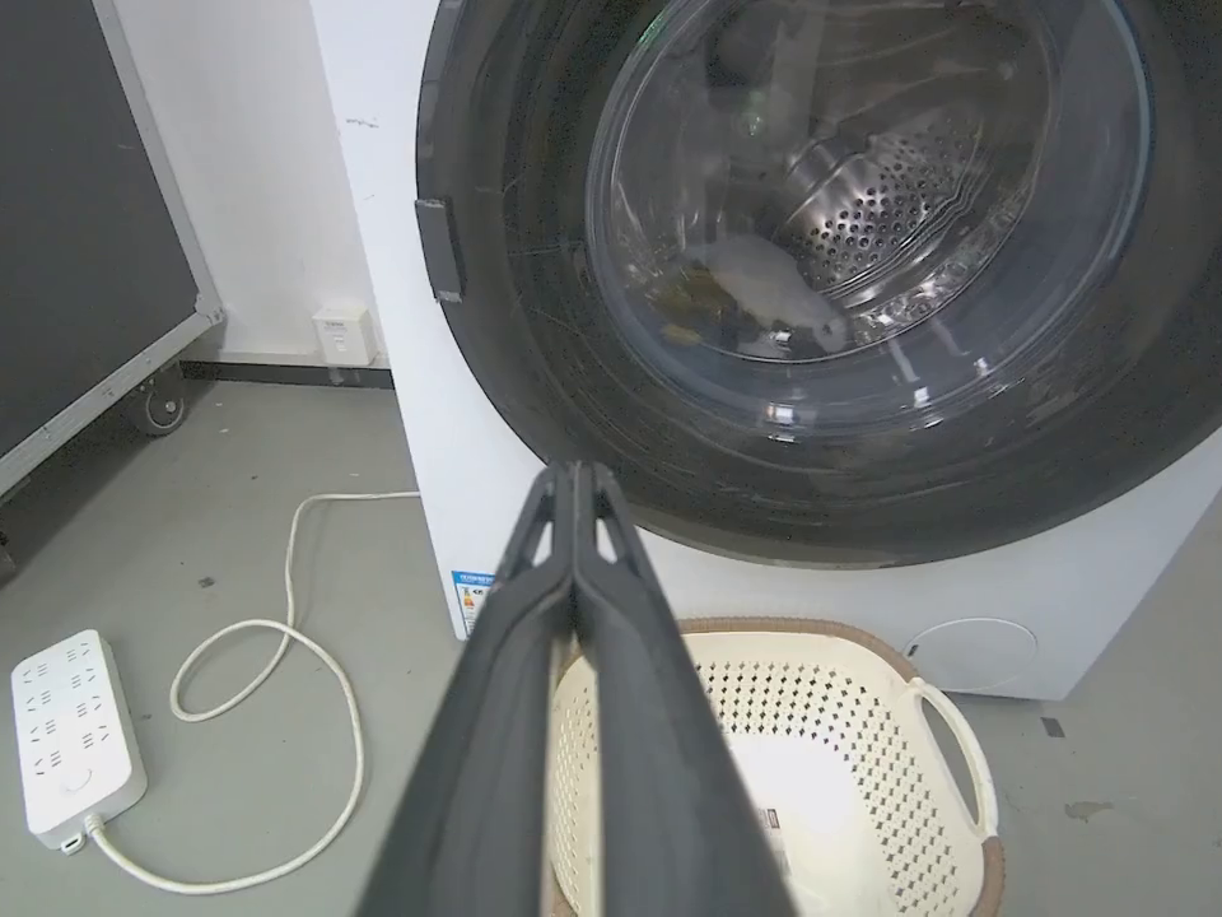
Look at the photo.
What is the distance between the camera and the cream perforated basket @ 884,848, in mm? 495 millimetres
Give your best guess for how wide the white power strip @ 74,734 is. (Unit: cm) 10.6 centimetres
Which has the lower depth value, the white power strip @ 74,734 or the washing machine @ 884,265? the washing machine
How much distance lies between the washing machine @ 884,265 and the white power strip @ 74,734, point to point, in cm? 84.6 centimetres
